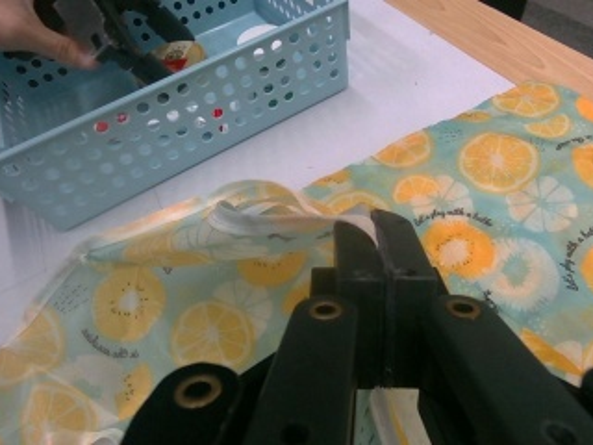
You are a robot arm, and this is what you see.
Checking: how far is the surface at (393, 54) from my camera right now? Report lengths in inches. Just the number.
14.8
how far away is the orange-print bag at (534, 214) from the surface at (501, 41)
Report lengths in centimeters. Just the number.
23.5
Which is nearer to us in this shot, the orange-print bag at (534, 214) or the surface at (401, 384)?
surface at (401, 384)
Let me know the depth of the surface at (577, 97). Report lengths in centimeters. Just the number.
28.9
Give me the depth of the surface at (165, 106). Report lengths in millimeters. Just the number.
286
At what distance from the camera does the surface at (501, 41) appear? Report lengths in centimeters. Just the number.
38.8
